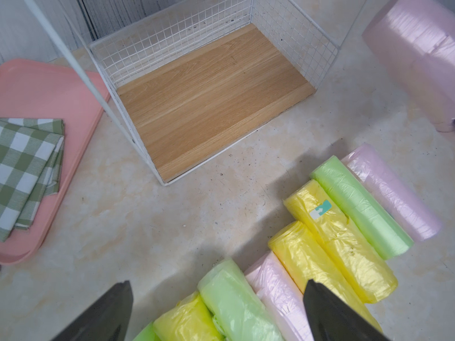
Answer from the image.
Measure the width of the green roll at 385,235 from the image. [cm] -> 3.6
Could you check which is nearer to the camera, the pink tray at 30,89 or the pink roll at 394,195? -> pink roll
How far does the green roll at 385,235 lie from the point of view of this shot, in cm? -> 22.0
